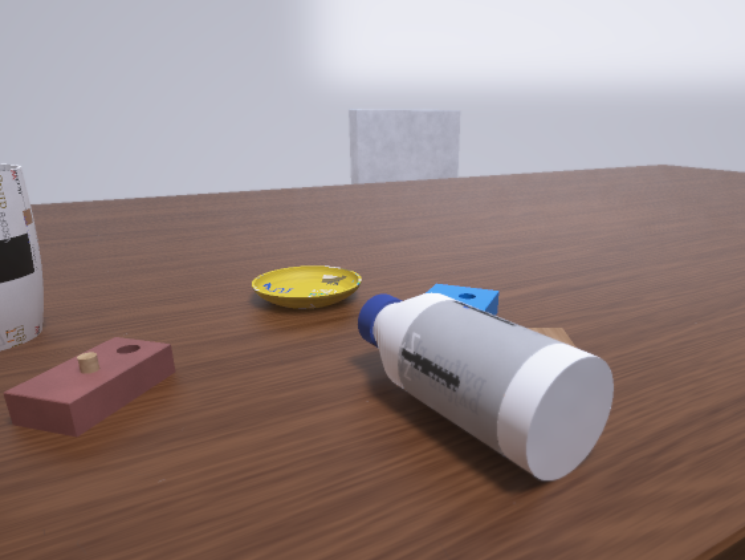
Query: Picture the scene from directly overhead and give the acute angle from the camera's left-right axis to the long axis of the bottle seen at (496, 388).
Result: 57°
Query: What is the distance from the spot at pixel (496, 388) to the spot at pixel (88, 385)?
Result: 19.1 cm
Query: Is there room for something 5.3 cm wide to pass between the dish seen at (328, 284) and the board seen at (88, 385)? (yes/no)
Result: yes
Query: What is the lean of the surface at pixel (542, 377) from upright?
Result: 54°
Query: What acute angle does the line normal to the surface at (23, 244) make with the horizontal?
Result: 3°
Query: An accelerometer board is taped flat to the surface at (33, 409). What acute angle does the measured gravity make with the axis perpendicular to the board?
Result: 90°
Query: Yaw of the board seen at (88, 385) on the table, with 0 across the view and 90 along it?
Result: 71°
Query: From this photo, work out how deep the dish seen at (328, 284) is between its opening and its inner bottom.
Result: 1.1 cm
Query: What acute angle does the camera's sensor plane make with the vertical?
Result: 17°
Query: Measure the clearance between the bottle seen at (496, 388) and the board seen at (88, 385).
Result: 10.4 cm
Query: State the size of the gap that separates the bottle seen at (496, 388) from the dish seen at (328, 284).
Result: 8.8 cm
